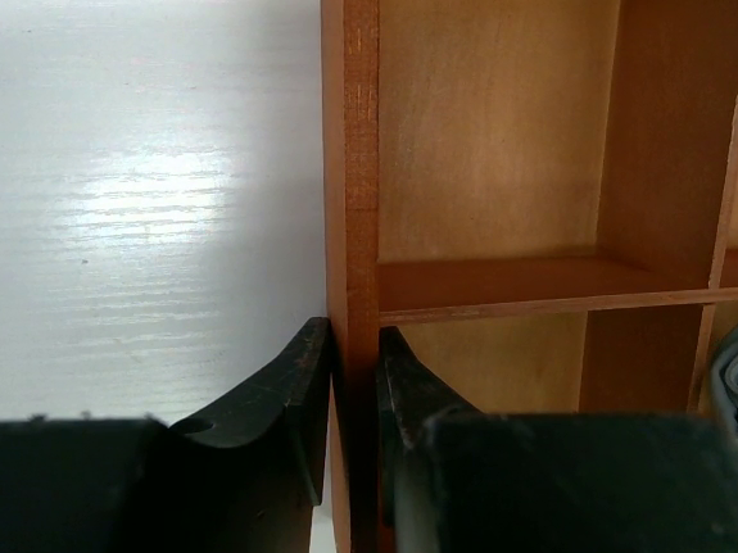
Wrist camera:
Looking through the camera, the point at [321, 25] is about 13 cm away.
The image puts the point at [442, 178] at a depth of 14 cm.
The scene depth at the point at [537, 248] is 15 cm.
Measured from the camera, the point at [389, 222] is 14 cm away.
The camera is separated from the point at [48, 395] by 14 cm.
